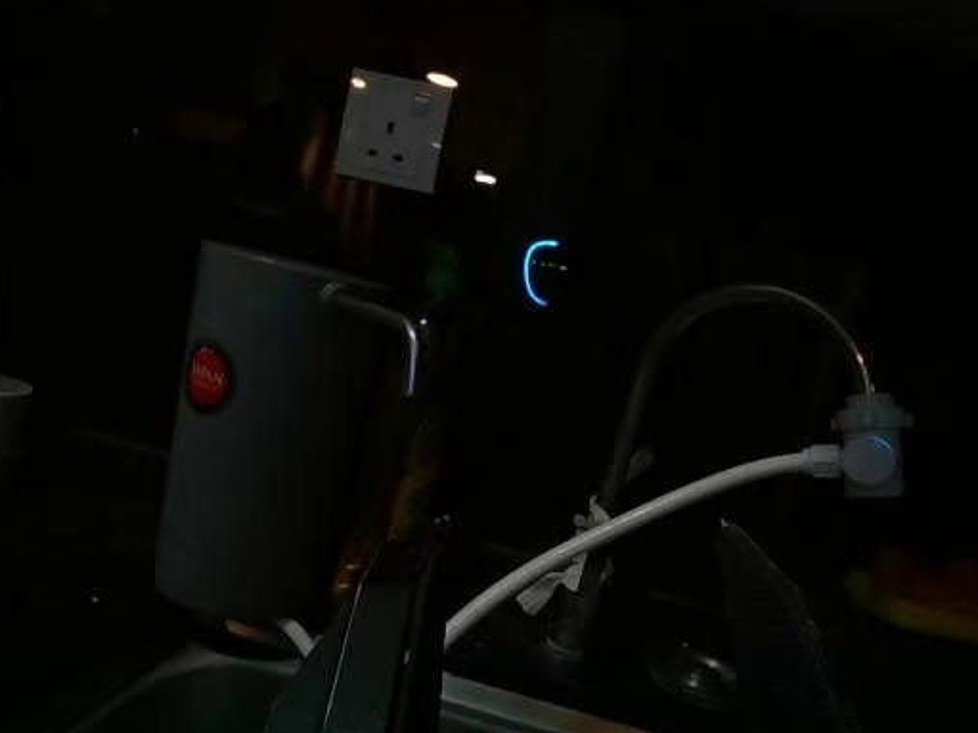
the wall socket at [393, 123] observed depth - 59.8 centimetres
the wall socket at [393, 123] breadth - 8.0 centimetres
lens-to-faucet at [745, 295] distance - 49.6 centimetres
